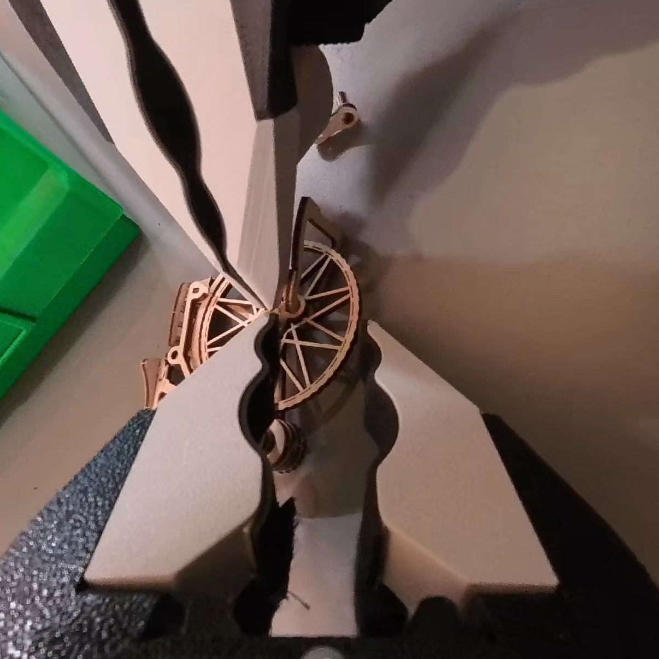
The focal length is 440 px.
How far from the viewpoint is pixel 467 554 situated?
2.52 inches

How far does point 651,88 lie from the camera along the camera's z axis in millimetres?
145

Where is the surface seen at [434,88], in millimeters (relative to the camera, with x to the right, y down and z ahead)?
(39, -89, 176)

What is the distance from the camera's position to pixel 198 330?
6.80 inches

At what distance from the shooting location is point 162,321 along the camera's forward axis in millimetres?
195

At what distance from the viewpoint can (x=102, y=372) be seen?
0.200m

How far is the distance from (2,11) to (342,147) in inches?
12.87

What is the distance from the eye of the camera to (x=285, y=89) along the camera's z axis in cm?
10.5

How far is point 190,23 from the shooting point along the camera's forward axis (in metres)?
0.099

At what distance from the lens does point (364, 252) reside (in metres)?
0.167

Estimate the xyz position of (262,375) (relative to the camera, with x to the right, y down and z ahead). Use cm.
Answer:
(-1.6, 1.2, 10.5)

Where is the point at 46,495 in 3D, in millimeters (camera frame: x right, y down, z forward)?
(-130, 77, 192)

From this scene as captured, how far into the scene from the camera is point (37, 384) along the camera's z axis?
215 mm
